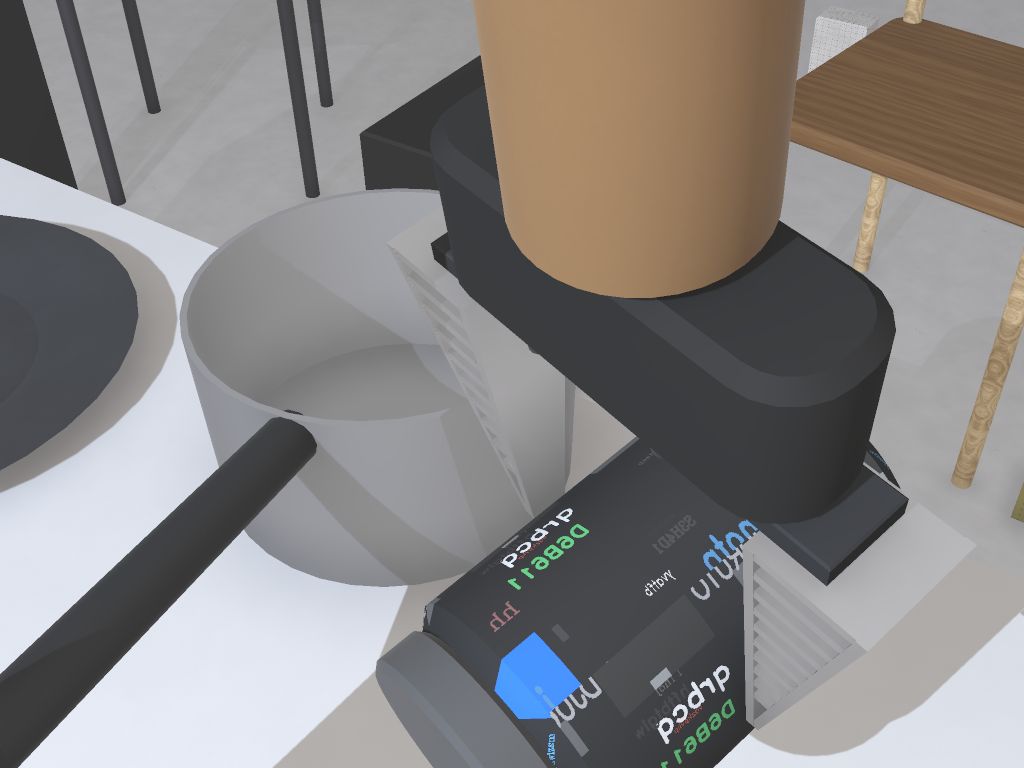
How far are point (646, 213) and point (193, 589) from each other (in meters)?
0.391

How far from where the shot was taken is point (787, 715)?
1.489 feet

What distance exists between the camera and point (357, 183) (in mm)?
2366

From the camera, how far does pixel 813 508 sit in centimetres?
19.6

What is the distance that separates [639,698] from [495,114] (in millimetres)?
151

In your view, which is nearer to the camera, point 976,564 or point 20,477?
point 976,564

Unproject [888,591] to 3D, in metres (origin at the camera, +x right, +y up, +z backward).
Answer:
(0.063, -0.035, -0.198)

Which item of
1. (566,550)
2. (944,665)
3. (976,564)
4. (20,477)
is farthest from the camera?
(20,477)

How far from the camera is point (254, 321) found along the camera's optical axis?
0.569 m

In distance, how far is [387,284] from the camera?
1.975 feet

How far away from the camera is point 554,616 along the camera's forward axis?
273mm

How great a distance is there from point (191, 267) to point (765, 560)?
1.796 feet

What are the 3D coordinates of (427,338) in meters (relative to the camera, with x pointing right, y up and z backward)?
(-0.044, 0.024, -0.623)

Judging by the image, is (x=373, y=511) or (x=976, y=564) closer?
(x=373, y=511)

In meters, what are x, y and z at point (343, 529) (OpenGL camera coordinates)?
(-0.069, -0.059, -0.483)

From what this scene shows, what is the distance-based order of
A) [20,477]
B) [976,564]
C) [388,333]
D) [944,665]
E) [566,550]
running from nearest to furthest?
[566,550]
[944,665]
[976,564]
[20,477]
[388,333]

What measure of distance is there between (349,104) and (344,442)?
2287 millimetres

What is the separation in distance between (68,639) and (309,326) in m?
0.280

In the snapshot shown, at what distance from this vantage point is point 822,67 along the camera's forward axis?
169.7 centimetres

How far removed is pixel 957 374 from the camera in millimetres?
1885

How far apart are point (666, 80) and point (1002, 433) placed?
5.861ft

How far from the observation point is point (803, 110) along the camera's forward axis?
5.248 ft
